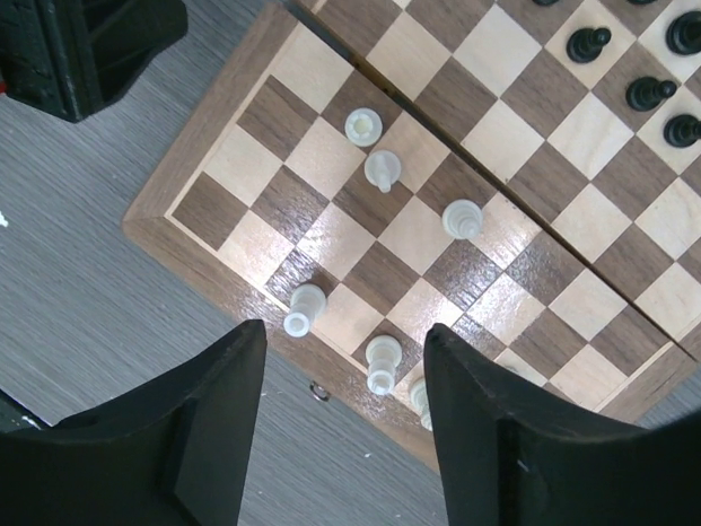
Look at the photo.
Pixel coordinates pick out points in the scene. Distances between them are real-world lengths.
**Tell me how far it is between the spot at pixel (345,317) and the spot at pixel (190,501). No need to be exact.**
19 cm

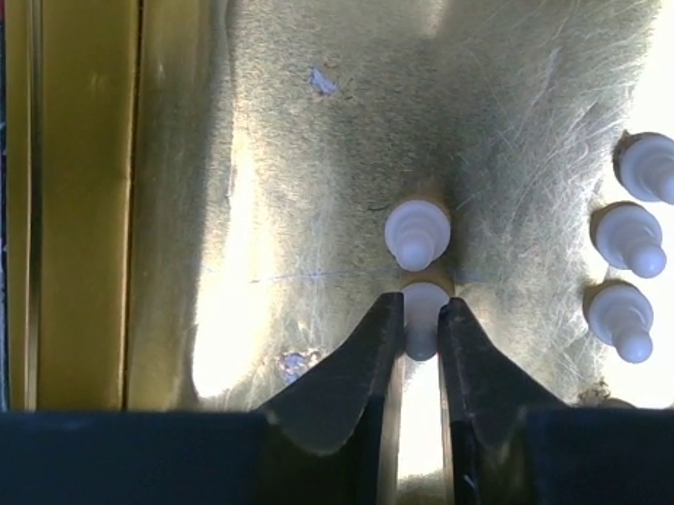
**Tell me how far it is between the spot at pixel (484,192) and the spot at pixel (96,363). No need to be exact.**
11 cm

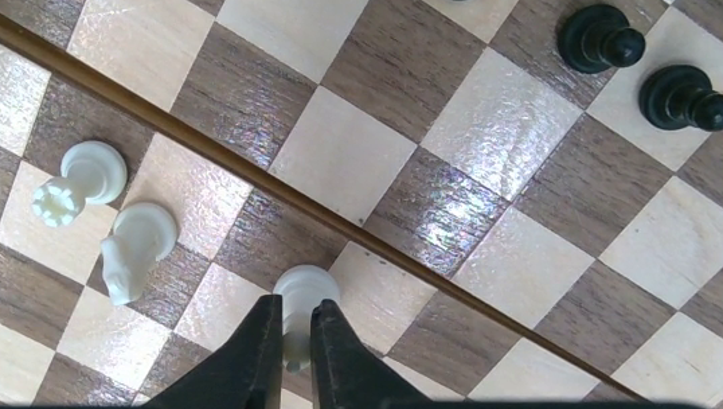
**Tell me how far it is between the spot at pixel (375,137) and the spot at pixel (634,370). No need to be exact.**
11 cm

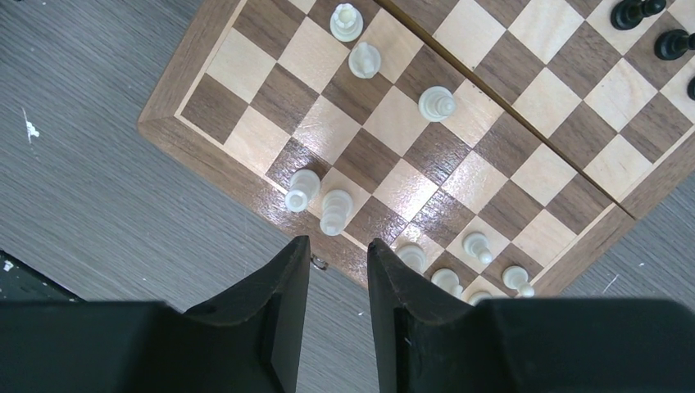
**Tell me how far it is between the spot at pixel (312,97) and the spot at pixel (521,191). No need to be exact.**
14 cm

